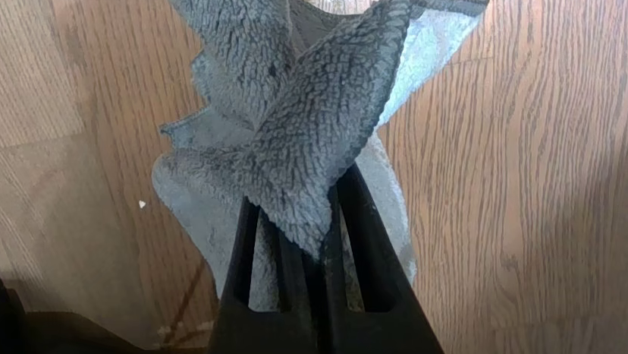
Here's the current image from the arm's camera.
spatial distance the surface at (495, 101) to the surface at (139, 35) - 32.4 cm
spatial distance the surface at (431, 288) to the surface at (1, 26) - 50.2 cm
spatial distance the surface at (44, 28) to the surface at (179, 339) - 35.5 cm
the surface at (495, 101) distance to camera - 46.8 cm
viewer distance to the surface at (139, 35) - 41.6 cm
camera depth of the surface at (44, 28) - 40.8 cm
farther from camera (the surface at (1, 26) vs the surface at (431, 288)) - The surface at (431, 288)
